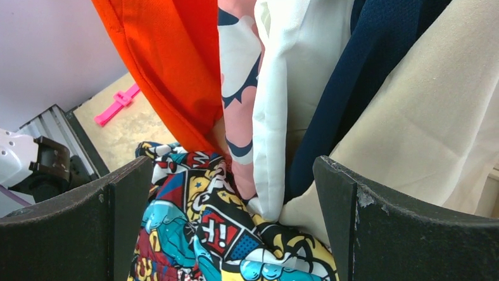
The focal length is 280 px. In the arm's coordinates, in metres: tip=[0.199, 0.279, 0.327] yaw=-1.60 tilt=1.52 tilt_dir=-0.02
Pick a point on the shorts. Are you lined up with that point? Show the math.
Shorts: pixel (228, 230)
Where the gripper would land, going straight down: (267, 244)
Offset right in the picture: about -0.043 m
Offset up in the picture: about 0.018 m
Picture right, in the arm's axes = (cos(yaw), sin(yaw)) = (cos(-1.60), sin(-1.60)) = (-0.029, -1.000)
Picture up, in the arm's axes = (-sin(yaw), cos(yaw)) = (1.000, -0.029)
Move = offset right * picture right + offset up * picture up = -0.043 * (-0.029, -1.000) + 0.018 * (1.000, -0.029) = (0.019, 0.042) m
Goal = tip + move = (0.199, 0.279) + (0.019, 0.042) = (0.218, 0.321) m
Distance to move = sqrt(0.019^2 + 0.042^2) = 0.046 m
Lined up (within 0.02 m)? 0.046 >= 0.02, so no
